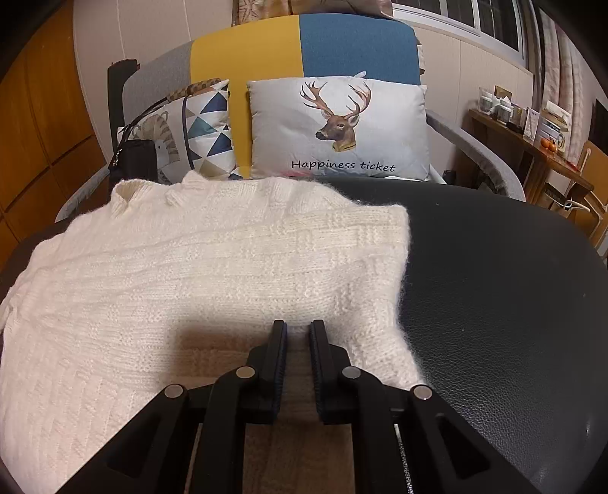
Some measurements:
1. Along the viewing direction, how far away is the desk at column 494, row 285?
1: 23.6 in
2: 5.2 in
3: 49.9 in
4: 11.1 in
2
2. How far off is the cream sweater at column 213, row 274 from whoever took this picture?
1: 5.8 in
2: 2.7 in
1
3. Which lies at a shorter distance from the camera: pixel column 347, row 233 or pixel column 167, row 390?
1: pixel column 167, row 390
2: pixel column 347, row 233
1
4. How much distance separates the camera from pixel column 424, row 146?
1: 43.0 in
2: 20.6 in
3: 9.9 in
2
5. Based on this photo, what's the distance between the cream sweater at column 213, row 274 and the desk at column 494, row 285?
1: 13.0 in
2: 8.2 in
2
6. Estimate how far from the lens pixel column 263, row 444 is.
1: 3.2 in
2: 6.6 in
1
